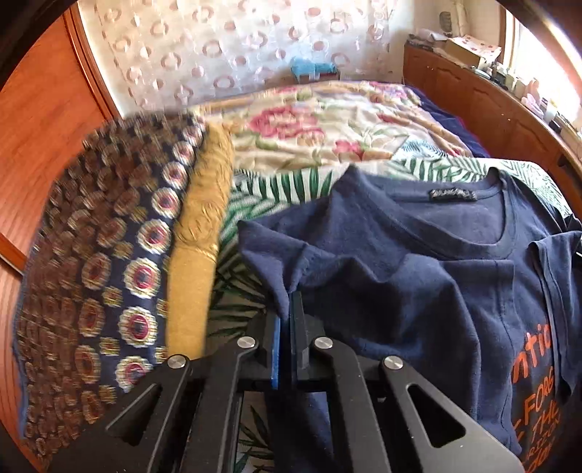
distance from camera to the surface at x=441, y=273 (centimetres): 9.6
how much farther the surface at x=190, y=188 is than the surface at x=382, y=331 (centimetres): 2.6
the surface at x=271, y=377 depth (centimetres): 6.1
estimated depth of the surface at x=378, y=231 (centimetres): 12.7
range to the surface at x=186, y=399 (centimetres): 5.3
the surface at x=190, y=188 to the surface at x=271, y=377 dist (centimetres): 11.1
